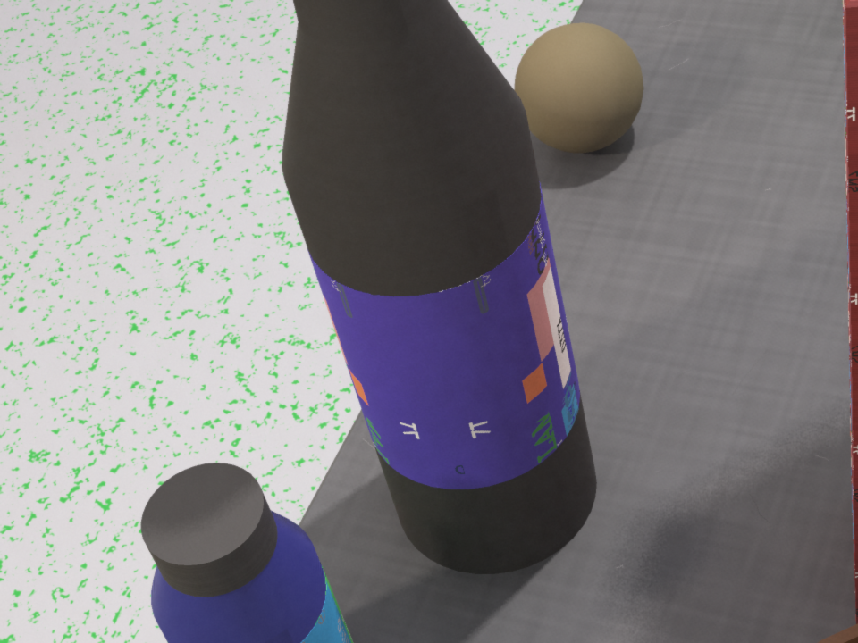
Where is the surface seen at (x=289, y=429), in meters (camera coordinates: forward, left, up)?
(1.383, 0.115, -0.088)

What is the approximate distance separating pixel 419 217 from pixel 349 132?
0.03 meters

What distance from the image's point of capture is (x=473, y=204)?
0.39m

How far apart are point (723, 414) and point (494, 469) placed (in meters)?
0.09

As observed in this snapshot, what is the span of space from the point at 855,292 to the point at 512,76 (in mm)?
1311

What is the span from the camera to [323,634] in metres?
0.42

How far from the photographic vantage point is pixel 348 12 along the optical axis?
35.8 centimetres

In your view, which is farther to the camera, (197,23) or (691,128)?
(197,23)

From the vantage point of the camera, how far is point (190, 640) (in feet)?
1.33

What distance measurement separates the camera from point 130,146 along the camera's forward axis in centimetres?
168.5

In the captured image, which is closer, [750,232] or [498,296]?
[498,296]

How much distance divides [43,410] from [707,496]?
1.05 m

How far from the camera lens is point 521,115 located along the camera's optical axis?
397mm

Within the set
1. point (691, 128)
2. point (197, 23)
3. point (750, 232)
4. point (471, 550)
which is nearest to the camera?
point (471, 550)

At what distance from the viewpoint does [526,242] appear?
1.332ft

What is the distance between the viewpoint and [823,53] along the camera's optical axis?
61.0cm

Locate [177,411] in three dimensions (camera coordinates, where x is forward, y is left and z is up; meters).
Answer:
(1.421, 0.212, -0.076)
